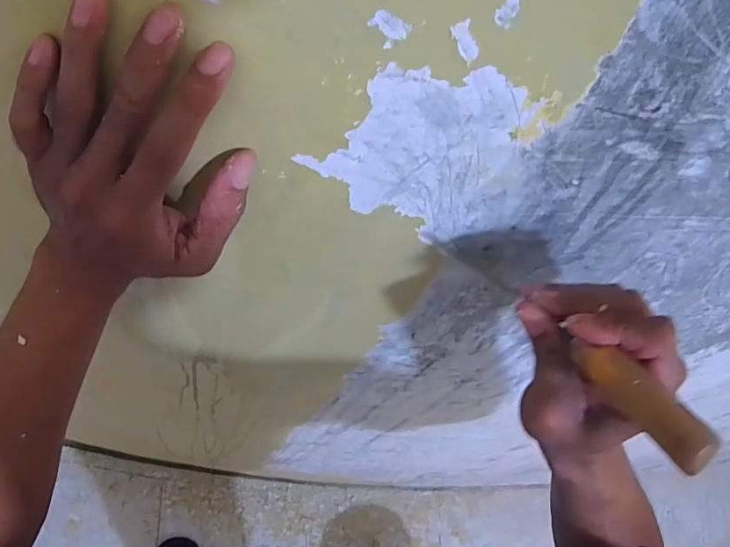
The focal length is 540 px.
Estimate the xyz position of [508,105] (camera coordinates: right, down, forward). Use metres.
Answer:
(0.060, -0.068, 0.208)

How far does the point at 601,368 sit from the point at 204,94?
195mm

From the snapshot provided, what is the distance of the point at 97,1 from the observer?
0.155 meters

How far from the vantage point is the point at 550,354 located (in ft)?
0.804

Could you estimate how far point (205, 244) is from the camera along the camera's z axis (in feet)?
0.811

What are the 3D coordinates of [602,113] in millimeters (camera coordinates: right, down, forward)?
(103, -66, 209)

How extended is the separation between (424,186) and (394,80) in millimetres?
70

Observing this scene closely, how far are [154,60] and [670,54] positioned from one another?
0.200 meters

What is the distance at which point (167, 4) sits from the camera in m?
0.161

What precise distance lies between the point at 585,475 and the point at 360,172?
0.216 m

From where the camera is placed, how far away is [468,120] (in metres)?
0.217

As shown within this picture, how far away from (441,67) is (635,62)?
7.9 centimetres

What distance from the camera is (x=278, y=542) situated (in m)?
1.299

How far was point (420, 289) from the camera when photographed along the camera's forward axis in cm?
35.3

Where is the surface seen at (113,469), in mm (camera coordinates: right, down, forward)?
(-645, 537, 1246)

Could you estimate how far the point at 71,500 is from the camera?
45.92 inches

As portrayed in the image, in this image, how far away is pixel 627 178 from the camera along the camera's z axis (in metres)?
0.248

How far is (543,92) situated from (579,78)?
0.054 feet
